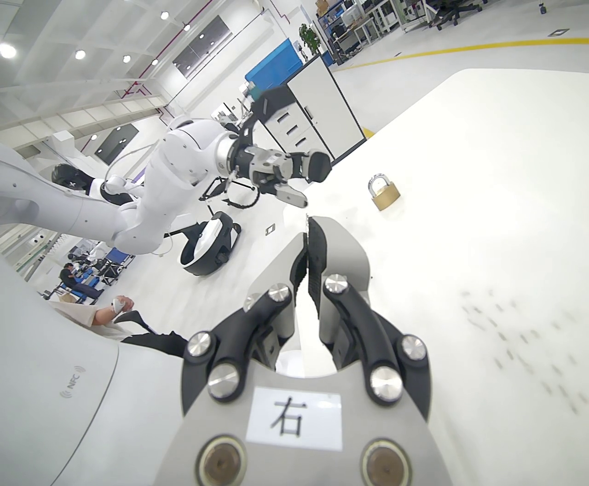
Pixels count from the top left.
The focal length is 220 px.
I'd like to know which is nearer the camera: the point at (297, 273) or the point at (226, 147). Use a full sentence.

In the depth comparison of the point at (297, 273) and the point at (226, 147), the closer one is the point at (297, 273).

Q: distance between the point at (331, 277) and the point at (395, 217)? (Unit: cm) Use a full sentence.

The point at (331, 277) and the point at (395, 217) are 30.3 cm apart.

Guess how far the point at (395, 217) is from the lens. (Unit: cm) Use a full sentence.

The estimated depth of the point at (395, 217) from the camera is 35.2 cm.

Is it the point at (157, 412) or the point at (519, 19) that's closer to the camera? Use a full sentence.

Comparing the point at (157, 412) and the point at (519, 19), the smaller distance from the camera belongs to the point at (157, 412).

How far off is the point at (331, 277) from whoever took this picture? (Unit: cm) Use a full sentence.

The distance from the camera to the point at (331, 277) comes out to 8.9 cm.

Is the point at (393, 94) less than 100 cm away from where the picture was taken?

no

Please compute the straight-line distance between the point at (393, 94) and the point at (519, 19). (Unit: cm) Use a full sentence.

The distance from the point at (393, 94) to the point at (519, 19) is 137.8 cm.

